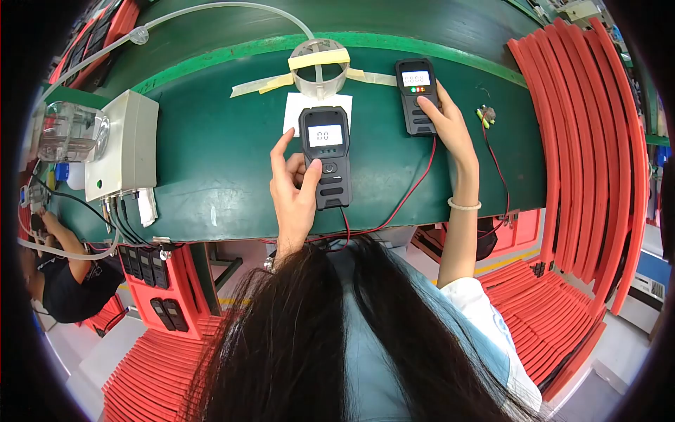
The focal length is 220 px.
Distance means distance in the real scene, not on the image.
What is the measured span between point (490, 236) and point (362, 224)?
534 millimetres

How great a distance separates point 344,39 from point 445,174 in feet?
0.958

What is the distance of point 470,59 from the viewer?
31.0 centimetres

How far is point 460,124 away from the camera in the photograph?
262mm

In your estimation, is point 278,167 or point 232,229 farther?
point 232,229

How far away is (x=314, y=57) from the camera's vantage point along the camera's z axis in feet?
0.773

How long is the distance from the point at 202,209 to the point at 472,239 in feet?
1.448

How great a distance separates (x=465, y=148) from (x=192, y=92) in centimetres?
45.8

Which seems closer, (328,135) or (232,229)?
(328,135)

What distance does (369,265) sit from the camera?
0.429 meters

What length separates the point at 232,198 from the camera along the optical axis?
0.988 feet

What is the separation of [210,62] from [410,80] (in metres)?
0.344

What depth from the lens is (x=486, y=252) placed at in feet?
2.005

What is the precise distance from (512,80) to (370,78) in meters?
0.355

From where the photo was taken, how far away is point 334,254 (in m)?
0.450

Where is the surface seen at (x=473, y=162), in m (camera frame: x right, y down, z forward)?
(0.183, -0.069, 0.271)

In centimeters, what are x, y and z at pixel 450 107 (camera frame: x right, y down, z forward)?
(15.1, -15.0, 26.7)

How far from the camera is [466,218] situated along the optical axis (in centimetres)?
29.5

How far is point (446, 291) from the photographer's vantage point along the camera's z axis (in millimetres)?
314

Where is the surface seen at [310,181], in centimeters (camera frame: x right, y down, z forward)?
(-4.4, -3.3, 25.2)
